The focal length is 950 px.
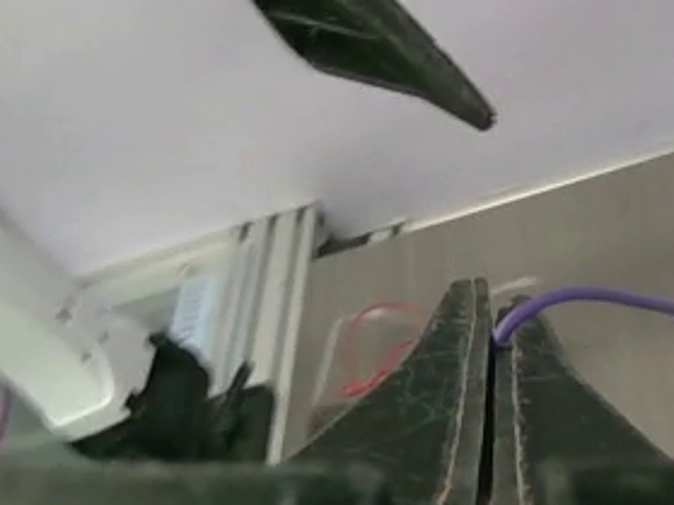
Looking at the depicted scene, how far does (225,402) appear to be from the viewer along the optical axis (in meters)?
0.763

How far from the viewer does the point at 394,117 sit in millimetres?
843

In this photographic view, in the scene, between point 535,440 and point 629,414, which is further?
point 629,414

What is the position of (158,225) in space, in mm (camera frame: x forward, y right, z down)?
(962, -169, -27)

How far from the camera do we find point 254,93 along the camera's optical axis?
0.839m

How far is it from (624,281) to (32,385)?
0.400 metres

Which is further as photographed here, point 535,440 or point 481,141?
point 481,141

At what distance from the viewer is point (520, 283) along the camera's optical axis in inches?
28.77

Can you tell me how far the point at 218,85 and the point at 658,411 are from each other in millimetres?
463

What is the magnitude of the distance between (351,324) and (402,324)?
0.147 ft

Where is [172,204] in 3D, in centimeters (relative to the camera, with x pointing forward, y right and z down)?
(94.0, -15.2, -4.7)

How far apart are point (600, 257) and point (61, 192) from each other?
0.513 m

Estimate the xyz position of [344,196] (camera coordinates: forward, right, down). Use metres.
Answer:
(0.914, 0.009, -0.054)

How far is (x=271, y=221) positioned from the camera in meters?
0.933

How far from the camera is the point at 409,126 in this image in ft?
2.782

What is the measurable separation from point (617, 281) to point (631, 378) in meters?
0.091

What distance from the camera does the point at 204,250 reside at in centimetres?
94.9

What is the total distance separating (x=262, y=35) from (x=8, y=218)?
1.110 ft

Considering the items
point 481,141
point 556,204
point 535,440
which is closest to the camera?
point 535,440

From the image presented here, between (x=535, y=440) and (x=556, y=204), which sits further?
(x=556, y=204)

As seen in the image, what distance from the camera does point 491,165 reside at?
0.870 meters

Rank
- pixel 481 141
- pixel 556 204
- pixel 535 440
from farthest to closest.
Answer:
pixel 481 141, pixel 556 204, pixel 535 440

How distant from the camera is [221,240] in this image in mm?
947
